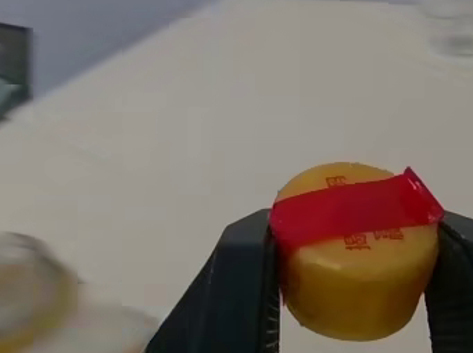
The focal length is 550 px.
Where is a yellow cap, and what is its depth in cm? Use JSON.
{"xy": [357, 269], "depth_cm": 7.9}
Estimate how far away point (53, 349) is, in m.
0.130
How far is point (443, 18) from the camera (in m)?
0.501
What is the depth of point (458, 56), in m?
0.521
